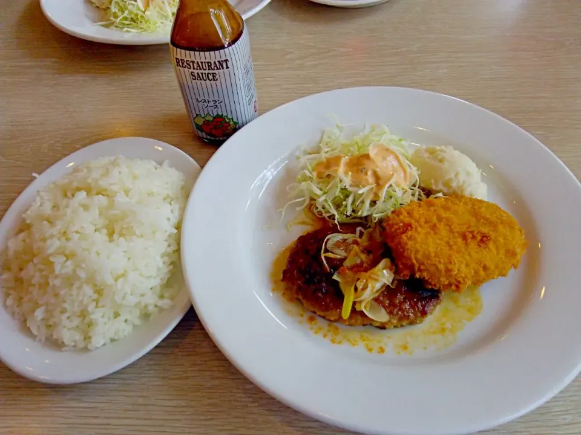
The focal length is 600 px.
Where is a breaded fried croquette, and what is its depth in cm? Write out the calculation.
Pixel: (454, 241)
Edge pixels: (385, 238), (525, 245)
Apparent size = sqrt((525 - 385)**2 + (245 - 238)**2) = 140 px
True size ~ 9.0 cm
Distance from the camera = focal length * true size / apparent size = 600 * 9.0 / 140 = 38.6 cm
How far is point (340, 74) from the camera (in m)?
0.540
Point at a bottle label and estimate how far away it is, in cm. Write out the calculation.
Pixel: (217, 87)
Edge pixels: (213, 51), (223, 138)
Apparent size = sqrt((223 - 213)**2 + (138 - 51)**2) = 88 px
True size ~ 6.3 cm
Distance from the camera = focal length * true size / apparent size = 600 * 6.3 / 88 = 43.0 cm
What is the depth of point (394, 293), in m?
0.379
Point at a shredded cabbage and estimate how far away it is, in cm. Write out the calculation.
Pixel: (340, 186)
Edge pixels: (288, 186), (416, 171)
Apparent size = sqrt((416 - 288)**2 + (186 - 171)**2) = 129 px
True size ~ 9.4 cm
Distance from the camera = focal length * true size / apparent size = 600 * 9.4 / 129 = 43.7 cm
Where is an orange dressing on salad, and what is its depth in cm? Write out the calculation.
Pixel: (368, 168)
Edge pixels: (315, 167), (409, 171)
Apparent size = sqrt((409 - 315)**2 + (171 - 167)**2) = 94 px
True size ~ 6.8 cm
Distance from the camera = focal length * true size / apparent size = 600 * 6.8 / 94 = 43.4 cm
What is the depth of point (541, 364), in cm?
34.1
